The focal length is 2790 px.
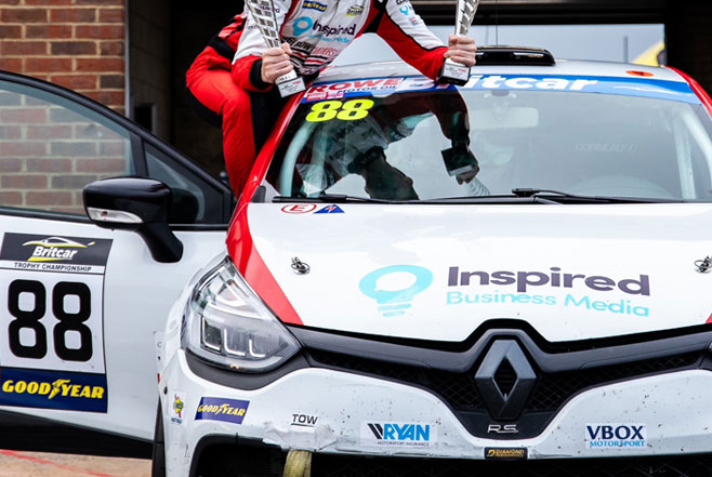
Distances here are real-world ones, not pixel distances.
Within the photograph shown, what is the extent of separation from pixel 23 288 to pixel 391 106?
139 centimetres

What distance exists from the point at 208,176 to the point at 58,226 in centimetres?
58

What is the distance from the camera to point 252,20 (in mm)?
10200

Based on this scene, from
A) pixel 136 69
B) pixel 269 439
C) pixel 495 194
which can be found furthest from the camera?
pixel 136 69

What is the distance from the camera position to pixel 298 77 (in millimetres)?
9980

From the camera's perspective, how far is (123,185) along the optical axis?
8872 millimetres

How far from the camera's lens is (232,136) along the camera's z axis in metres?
10.2

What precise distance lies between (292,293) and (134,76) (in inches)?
513

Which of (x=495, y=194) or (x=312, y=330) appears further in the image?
(x=495, y=194)

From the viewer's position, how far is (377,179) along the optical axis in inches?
344

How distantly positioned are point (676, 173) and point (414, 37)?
6.93ft

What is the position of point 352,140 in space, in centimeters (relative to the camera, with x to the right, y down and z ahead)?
(-1, -32, 913)

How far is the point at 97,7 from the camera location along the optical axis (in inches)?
629

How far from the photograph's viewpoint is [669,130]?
9.14 meters

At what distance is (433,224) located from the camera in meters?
7.77

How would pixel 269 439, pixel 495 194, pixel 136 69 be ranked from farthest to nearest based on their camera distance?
1. pixel 136 69
2. pixel 495 194
3. pixel 269 439

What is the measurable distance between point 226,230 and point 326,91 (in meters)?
0.69

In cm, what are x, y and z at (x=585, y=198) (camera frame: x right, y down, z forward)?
(69, -12, 838)

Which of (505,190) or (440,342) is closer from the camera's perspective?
(440,342)

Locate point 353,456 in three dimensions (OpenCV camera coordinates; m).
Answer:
(-0.01, 0.52, 6.59)

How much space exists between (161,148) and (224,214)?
416 mm

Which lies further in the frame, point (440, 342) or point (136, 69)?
point (136, 69)

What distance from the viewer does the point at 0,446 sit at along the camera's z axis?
976 cm
